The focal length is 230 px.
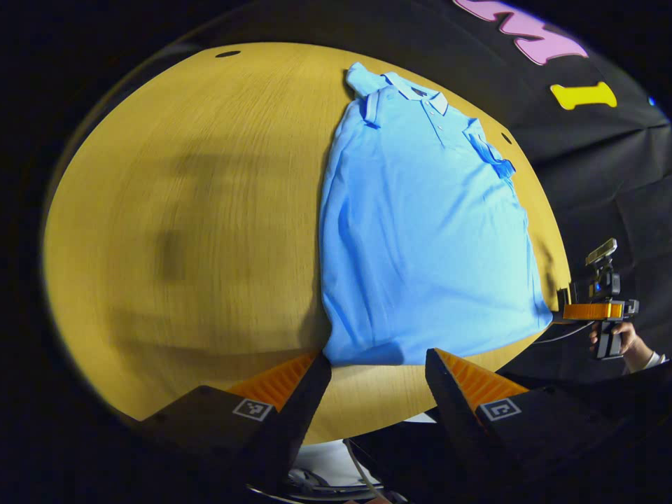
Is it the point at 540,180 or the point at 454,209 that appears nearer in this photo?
the point at 454,209

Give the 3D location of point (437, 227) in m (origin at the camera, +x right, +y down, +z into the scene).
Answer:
(0.100, -0.029, 0.208)

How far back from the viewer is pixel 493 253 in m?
0.233

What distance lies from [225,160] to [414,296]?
0.196 meters

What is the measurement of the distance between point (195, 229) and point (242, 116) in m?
0.135

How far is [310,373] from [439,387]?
7.2 centimetres

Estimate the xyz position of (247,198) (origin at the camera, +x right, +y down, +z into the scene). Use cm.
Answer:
(-6.5, -4.3, 15.0)

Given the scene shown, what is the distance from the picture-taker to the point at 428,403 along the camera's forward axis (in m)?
0.147

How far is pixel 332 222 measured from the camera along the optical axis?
0.524 feet

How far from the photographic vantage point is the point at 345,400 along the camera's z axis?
12.9cm

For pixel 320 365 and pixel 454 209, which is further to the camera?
pixel 454 209

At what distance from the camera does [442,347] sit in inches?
6.56

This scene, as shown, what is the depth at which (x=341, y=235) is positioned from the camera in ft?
0.529

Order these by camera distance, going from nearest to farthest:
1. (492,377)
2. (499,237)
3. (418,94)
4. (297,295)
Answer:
(492,377) → (297,295) → (499,237) → (418,94)

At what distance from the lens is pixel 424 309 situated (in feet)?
0.560

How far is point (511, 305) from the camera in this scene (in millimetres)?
223

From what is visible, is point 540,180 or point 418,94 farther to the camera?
point 540,180

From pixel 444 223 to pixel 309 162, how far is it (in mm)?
150

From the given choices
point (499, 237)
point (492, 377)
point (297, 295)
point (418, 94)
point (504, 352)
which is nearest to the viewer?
point (492, 377)

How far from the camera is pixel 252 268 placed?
0.138 meters

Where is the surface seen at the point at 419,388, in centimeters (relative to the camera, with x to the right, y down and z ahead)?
(6.4, 13.4, 15.0)

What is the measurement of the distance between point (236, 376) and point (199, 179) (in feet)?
0.500

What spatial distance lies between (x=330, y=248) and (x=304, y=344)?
7.4 cm
